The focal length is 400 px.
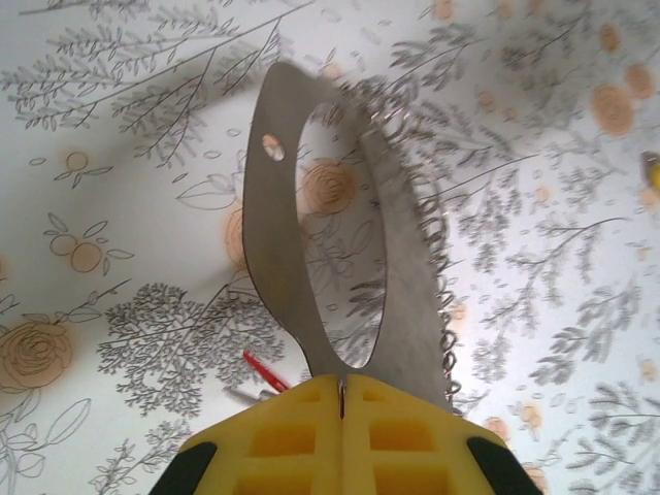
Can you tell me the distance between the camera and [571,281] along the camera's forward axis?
9.80 inches

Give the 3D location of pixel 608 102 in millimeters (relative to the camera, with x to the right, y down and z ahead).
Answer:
(194, -103, 281)

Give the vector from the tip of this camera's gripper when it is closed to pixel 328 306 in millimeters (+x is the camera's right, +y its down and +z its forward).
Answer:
(-4, -5, 106)

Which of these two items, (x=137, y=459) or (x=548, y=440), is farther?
(x=548, y=440)

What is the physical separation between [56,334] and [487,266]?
215mm

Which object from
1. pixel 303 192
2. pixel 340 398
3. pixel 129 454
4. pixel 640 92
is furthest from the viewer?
pixel 640 92

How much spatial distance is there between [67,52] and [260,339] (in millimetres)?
156

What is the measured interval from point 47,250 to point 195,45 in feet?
0.384

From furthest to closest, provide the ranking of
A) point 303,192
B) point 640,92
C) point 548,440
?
point 640,92 > point 548,440 > point 303,192

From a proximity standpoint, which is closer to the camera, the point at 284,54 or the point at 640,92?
the point at 284,54

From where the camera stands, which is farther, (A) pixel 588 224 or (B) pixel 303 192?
(A) pixel 588 224

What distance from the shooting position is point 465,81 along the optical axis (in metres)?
0.244

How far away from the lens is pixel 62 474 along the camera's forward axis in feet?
0.517

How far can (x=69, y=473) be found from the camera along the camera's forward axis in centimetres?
15.8

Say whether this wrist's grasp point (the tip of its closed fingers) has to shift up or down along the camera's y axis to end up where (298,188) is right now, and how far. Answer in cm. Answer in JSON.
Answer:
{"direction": "up", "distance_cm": 6.5}

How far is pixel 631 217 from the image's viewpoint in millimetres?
272

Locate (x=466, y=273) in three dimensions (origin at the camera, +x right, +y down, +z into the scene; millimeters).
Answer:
(75, 14, 226)

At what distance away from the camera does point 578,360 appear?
0.795ft

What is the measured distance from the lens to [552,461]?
0.745 ft

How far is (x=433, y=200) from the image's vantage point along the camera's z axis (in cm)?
22.6

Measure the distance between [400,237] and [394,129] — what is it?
62 millimetres

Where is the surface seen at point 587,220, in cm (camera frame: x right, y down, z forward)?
(16.5, -1.8, 25.9)

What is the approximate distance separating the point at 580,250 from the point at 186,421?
0.247m

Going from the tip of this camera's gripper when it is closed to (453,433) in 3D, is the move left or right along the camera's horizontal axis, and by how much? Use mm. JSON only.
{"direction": "right", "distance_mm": 18}

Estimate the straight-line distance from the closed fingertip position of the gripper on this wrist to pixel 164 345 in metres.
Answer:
0.111

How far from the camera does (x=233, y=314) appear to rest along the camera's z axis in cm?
18.5

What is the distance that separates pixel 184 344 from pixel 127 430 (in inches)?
1.59
